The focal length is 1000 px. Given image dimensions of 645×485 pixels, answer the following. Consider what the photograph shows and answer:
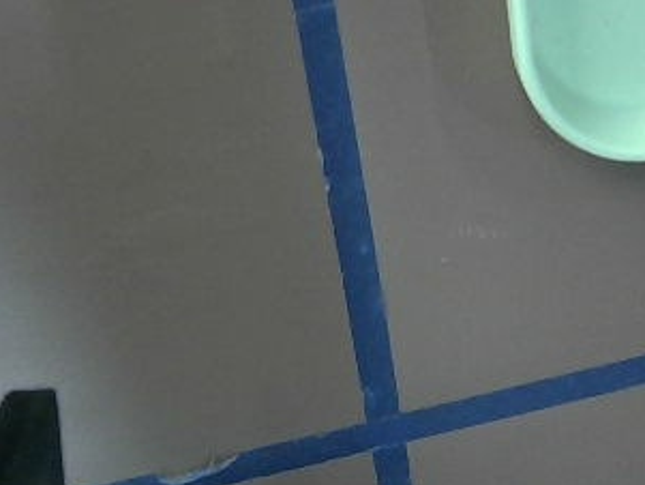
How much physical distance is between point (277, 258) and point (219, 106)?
0.141 ft

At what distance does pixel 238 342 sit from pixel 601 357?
10.2 cm

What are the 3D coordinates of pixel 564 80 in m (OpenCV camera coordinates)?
(0.059, -0.040, 0.246)

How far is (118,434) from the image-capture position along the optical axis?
0.269 m

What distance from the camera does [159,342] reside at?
0.852 ft

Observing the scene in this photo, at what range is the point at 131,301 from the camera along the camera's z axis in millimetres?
254

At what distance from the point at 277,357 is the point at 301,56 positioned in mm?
81

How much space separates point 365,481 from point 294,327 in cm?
5.5

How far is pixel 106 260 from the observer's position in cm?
24.8

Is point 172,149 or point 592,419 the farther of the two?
point 592,419

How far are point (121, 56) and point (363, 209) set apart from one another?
2.81 inches

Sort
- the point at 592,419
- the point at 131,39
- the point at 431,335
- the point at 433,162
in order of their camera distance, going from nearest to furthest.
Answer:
the point at 131,39 → the point at 433,162 → the point at 431,335 → the point at 592,419

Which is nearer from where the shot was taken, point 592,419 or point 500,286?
point 500,286

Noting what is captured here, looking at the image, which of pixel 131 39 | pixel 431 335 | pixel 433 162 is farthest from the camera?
pixel 431 335

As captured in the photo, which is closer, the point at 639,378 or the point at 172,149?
the point at 172,149

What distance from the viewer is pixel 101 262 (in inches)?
9.76

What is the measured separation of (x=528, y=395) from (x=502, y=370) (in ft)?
0.039

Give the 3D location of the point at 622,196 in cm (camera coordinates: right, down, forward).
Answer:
(7.8, -1.2, 26.5)

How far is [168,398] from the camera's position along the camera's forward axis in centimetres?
26.7

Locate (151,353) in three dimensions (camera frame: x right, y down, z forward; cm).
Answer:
(-4.4, 2.8, 26.1)

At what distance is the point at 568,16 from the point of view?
0.789ft

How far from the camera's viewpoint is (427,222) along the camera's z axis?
10.18 inches

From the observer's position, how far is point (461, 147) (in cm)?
25.2
